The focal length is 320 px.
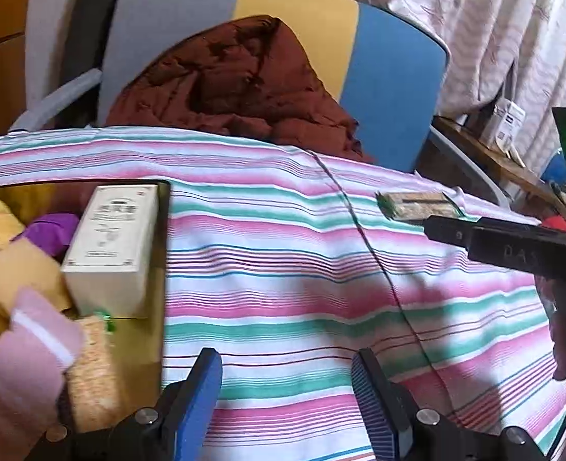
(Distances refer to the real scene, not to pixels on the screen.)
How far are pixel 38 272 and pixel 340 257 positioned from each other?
0.263 m

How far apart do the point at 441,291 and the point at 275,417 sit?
0.223 m

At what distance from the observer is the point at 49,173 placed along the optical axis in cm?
30.5

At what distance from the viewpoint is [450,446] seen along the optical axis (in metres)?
0.055

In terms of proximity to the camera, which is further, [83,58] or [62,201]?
[83,58]

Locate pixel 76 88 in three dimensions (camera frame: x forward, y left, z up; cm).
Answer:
(64.3, 53.9, 39.5)

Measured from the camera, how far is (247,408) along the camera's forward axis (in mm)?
164

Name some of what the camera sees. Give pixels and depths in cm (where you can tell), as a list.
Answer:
- gold-lined box (152, 324): 19.5 cm
- green-edged snack packet (419, 206): 37.9 cm
- side shelf (498, 159): 98.7 cm
- white carton (114, 241): 18.0 cm
- pink striped sock (21, 369)

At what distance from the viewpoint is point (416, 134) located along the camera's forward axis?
103.0 cm

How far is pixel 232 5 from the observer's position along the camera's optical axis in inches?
29.67

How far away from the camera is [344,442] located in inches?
6.19

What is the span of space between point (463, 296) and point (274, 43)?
0.738 m

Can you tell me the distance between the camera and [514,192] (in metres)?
1.306

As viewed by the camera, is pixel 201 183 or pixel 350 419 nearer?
pixel 350 419

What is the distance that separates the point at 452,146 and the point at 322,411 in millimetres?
1054

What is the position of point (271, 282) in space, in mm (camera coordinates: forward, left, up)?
(250, 10, -42)

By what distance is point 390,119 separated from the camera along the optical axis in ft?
3.252

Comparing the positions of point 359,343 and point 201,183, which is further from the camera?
point 201,183
